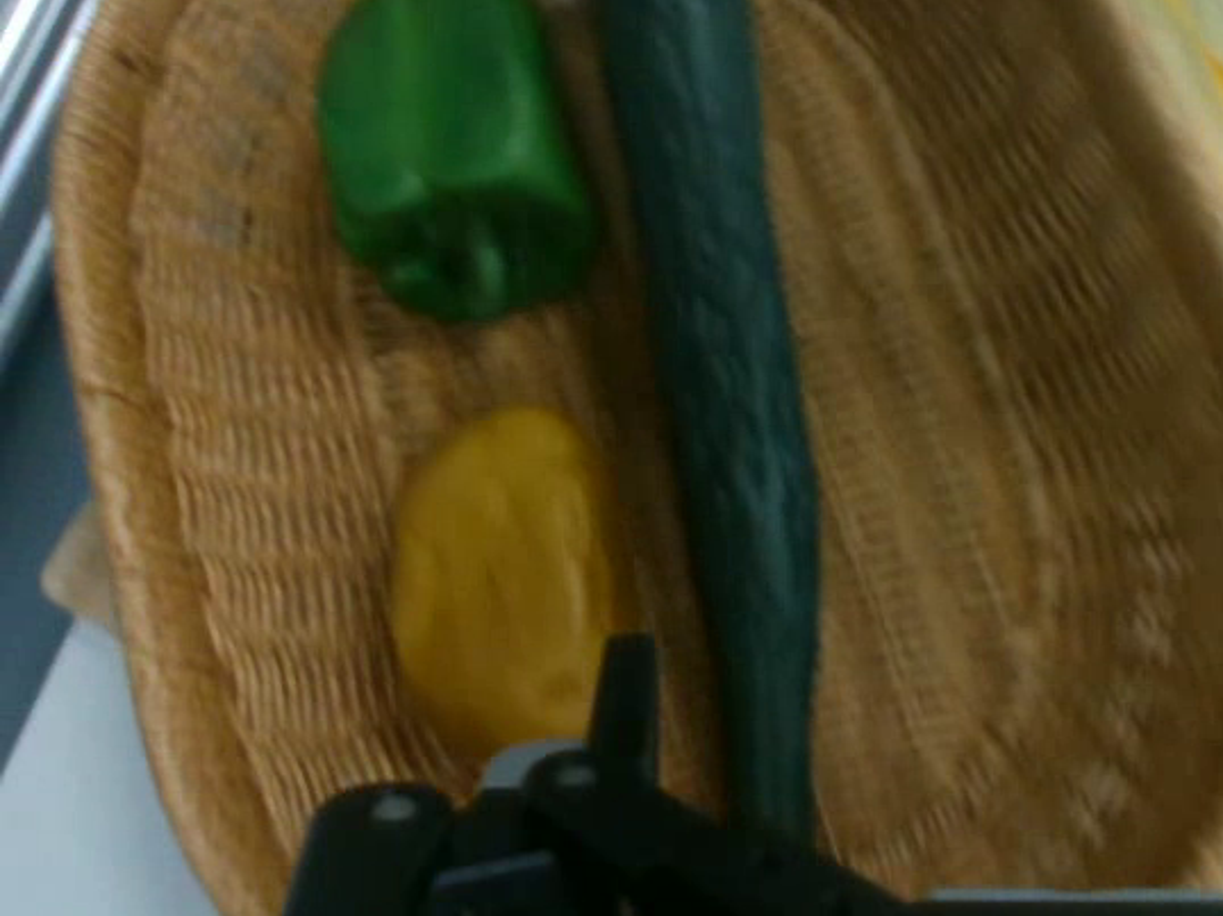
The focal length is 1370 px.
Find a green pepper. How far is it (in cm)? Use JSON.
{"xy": [451, 137], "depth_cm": 33.5}
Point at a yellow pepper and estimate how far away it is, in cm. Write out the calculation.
Position in the image: (503, 578)
Endpoints: (391, 598), (614, 569)
Span in pixels = √((614 - 391)² + (598 - 569)²) = 225 px
Physical span ≈ 5.3 cm
Distance from the camera = focal length · physical span / span in pixels = 1370 · 5.3 / 225 = 32.3 cm
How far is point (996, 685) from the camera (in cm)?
34.3
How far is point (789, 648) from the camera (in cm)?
32.5
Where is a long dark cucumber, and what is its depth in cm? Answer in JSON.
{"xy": [717, 319], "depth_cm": 32.4}
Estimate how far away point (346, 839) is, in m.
0.116
